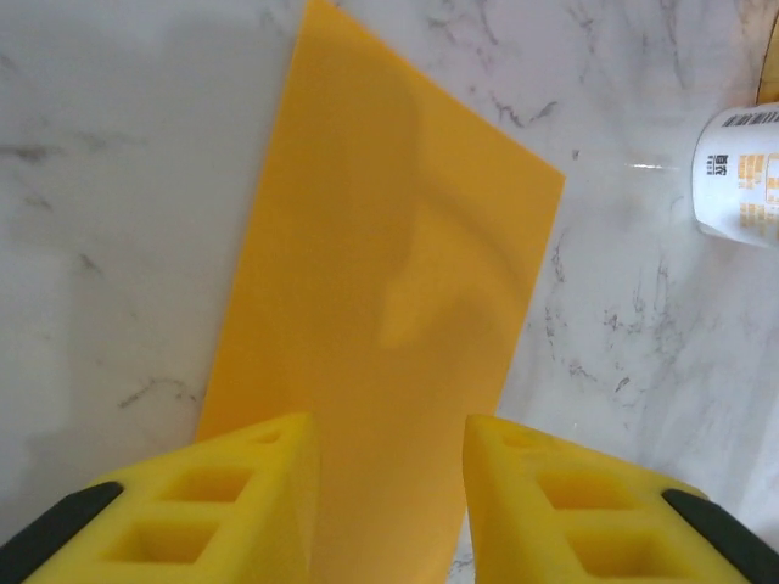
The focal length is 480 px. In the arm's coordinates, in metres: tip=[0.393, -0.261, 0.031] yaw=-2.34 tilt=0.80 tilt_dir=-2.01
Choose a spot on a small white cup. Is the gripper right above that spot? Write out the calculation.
Small white cup: pixel (737, 177)
Going straight down, the gripper lands at: (340, 406)
Gap right in the image ≈ 0.204 m
Gap up in the image ≈ 0.045 m
Image right, in the arm's axes = (cos(yaw), sin(yaw)) = (cos(-2.34), sin(-2.34)) = (-0.696, -0.718)
Image up, in the arm's axes = (-sin(yaw), cos(yaw)) = (0.718, -0.696)
Move = gap right × image right + gap up × image up = 0.204 × (-0.696, -0.718) + 0.045 × (0.718, -0.696) = (-0.110, -0.178) m
Goal = tip + move = (0.393, -0.261) + (-0.110, -0.178) = (0.283, -0.439) m
Distance to move = √((-0.110)² + (-0.178)²) = 0.209 m
Lined up (within 0.02 m)? 0.209 ≥ 0.02, so no
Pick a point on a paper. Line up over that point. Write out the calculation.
Paper: pixel (390, 243)
Going straight down, the gripper lands at: (340, 406)
Gap right in the image ≈ 0.014 m
Gap up in the image ≈ 0.036 m
Image right, in the arm's axes = (cos(yaw), sin(yaw)) = (cos(-2.34), sin(-2.34)) = (-0.696, -0.718)
Image up, in the arm's axes = (-sin(yaw), cos(yaw)) = (0.718, -0.696)
Move = gap right × image right + gap up × image up = 0.014 × (-0.696, -0.718) + 0.036 × (0.718, -0.696) = (0.016, -0.035) m
Goal = tip + move = (0.393, -0.261) + (0.016, -0.035) = (0.409, -0.296) m
Distance to move = √(0.016² + (-0.035)²) = 0.038 m
Lined up to begin with (within 0.02 m)? 0.038 ≥ 0.02, so no
